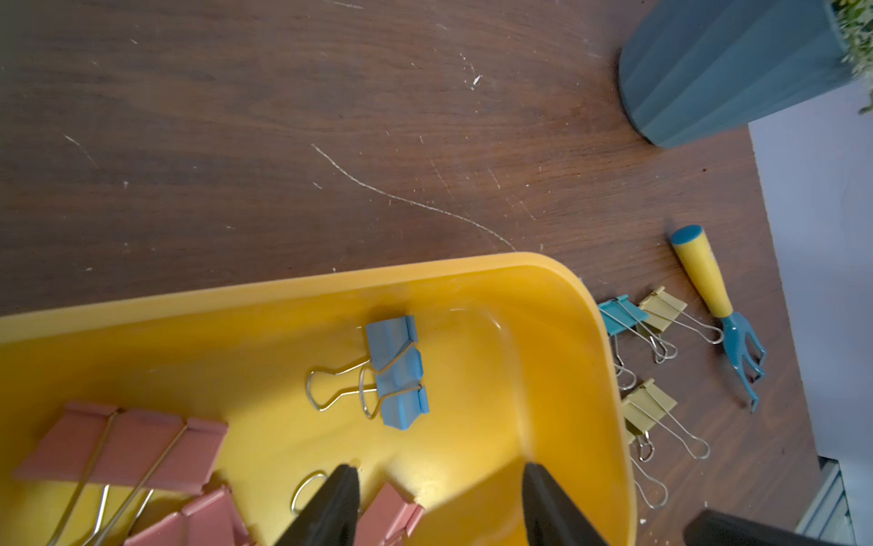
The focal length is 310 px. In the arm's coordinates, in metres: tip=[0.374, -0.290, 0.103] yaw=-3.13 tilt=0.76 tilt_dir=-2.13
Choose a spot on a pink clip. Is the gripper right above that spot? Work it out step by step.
Pink clip: pixel (389, 520)
Where the gripper would land: (372, 420)
Gap right in the image ≈ 0.007 m
Gap up in the image ≈ -0.042 m
Image right, in the arm's axes = (cos(yaw), sin(yaw)) = (cos(-3.13), sin(-3.13)) = (-1.000, -0.012)
Image up, in the arm's axes = (-sin(yaw), cos(yaw)) = (0.012, -1.000)
Move = gap right × image right + gap up × image up = 0.007 × (-1.000, -0.012) + (-0.042) × (0.012, -1.000) = (-0.008, 0.042) m
Goal = tip + move = (0.374, -0.290) + (-0.008, 0.042) = (0.366, -0.248) m
Distance to move = √((-0.008)² + 0.042²) = 0.043 m
Lined up (within 0.02 m)? 0.043 ≥ 0.02, so no
